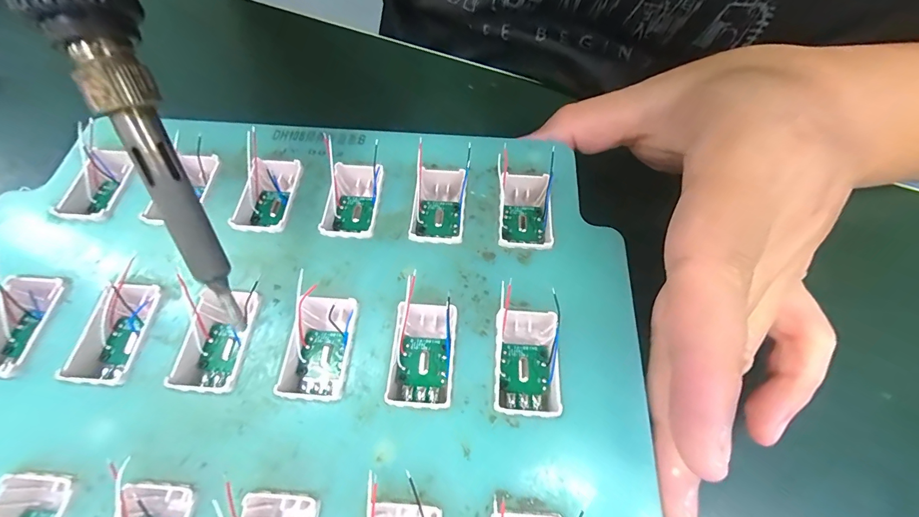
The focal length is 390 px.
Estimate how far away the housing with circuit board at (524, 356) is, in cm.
12.4
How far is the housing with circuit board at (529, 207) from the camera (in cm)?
14.9
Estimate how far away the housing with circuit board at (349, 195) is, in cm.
15.0
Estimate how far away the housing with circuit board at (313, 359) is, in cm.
12.6
